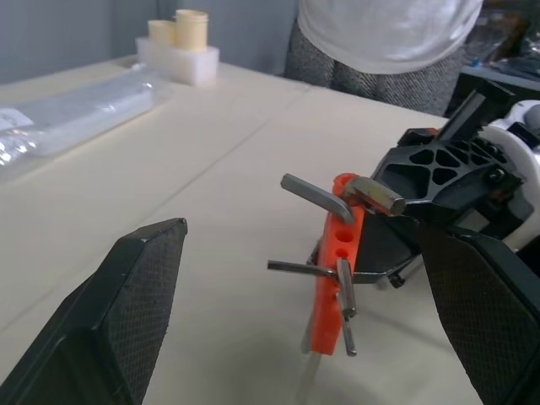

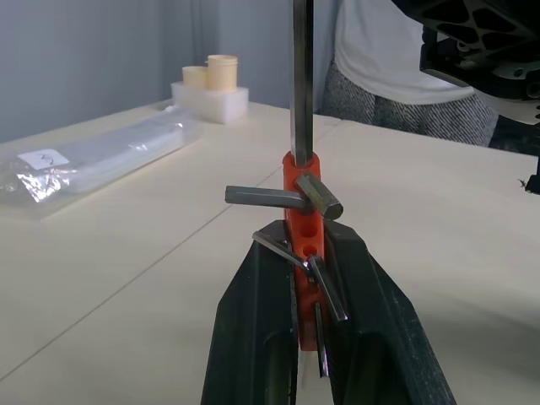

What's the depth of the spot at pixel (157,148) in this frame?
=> approx. 17.4 inches
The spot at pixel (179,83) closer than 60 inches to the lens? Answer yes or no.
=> yes
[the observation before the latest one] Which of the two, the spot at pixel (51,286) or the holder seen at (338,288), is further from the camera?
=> the spot at pixel (51,286)
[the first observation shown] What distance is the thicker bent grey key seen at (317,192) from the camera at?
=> approx. 3.8 inches
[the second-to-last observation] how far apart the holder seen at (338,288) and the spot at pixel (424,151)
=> approx. 2.3 inches
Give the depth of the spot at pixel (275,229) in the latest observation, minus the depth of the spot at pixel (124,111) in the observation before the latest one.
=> -13.2 inches
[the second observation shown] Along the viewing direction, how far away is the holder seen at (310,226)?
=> approx. 3.1 inches
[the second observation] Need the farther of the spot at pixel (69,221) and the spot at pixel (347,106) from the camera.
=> the spot at pixel (347,106)
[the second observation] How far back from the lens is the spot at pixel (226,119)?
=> approx. 24.3 inches
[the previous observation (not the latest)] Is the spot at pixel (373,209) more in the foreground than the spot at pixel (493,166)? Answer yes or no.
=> yes
